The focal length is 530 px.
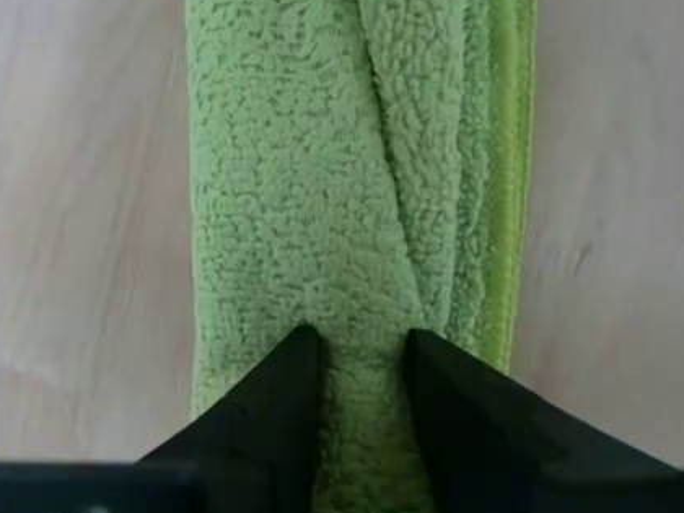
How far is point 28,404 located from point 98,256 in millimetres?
37

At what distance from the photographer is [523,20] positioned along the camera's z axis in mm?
104

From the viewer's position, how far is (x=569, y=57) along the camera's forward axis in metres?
0.103

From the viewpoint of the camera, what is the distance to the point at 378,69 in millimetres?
102

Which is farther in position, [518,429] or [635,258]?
[635,258]

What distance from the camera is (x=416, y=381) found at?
95mm

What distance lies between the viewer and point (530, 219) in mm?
105

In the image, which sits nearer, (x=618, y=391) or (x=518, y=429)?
(x=518, y=429)

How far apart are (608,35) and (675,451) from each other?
0.255 feet

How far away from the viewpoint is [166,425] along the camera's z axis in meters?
0.110

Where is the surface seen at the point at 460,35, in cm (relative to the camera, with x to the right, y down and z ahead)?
(2.2, -4.1, 10.2)

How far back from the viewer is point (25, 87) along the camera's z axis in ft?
0.368

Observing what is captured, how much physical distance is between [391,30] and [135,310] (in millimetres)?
76

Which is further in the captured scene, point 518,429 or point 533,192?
point 533,192

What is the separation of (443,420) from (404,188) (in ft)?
0.143

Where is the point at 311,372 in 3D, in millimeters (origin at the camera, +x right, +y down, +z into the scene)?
(-5, 20, 90)

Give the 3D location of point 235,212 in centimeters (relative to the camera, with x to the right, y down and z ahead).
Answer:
(-2.1, -0.9, 10.4)

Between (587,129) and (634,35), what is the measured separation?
0.72 inches

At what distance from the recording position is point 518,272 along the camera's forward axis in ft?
0.345

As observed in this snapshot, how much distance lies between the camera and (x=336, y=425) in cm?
10.0

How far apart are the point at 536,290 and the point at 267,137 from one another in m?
0.060
